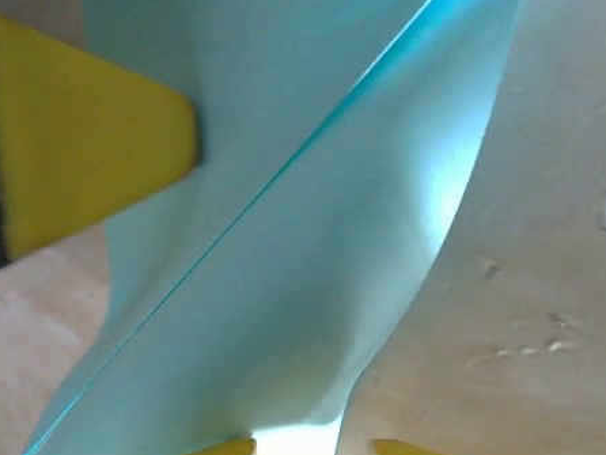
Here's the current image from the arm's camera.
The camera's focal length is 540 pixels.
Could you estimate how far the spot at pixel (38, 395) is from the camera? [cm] 16.0 centimeters.
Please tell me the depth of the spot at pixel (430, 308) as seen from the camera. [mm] 86 millimeters.
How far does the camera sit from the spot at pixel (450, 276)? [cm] 8.4 centimeters.
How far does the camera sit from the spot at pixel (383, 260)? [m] 0.090 meters.
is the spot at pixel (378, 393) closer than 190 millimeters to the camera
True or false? True.
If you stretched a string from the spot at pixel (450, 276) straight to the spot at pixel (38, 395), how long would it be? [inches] 5.4 inches.
